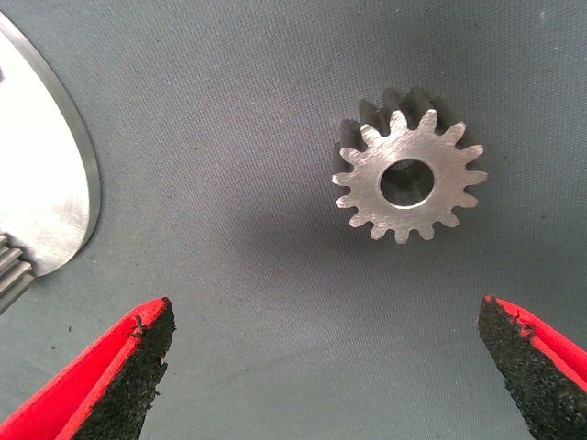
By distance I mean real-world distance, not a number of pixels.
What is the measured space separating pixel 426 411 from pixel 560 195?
13.9 cm

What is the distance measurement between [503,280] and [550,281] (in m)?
0.018

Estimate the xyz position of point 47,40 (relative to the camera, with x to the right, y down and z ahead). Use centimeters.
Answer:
(-7.8, -5.9, 11.0)

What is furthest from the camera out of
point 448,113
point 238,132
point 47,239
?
point 47,239

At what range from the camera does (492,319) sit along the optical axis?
0.091 m

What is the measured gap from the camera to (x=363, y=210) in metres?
0.104

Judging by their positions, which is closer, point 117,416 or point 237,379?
point 117,416

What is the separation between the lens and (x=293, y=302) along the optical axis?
0.163 m

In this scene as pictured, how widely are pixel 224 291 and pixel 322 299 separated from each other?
4.6 centimetres

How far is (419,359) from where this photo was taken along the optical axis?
0.174m

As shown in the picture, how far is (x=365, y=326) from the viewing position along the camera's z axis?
166 millimetres

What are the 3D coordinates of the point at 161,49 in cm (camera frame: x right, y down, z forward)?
(-4.2, -5.5, 10.9)

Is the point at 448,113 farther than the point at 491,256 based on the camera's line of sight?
No

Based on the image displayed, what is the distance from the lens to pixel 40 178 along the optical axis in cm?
13.2

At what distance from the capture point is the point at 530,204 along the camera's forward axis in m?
0.122

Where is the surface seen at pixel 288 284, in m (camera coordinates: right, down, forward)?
(-0.003, 0.026, 0.157)

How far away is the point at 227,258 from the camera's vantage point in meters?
0.153

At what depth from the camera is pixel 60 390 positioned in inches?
2.53

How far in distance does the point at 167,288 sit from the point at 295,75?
113 millimetres

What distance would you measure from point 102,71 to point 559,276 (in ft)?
0.599

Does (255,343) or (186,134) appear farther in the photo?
(255,343)

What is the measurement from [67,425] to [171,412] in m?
0.199

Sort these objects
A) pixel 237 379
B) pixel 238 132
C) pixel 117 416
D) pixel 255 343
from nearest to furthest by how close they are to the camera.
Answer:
pixel 117 416 < pixel 238 132 < pixel 255 343 < pixel 237 379
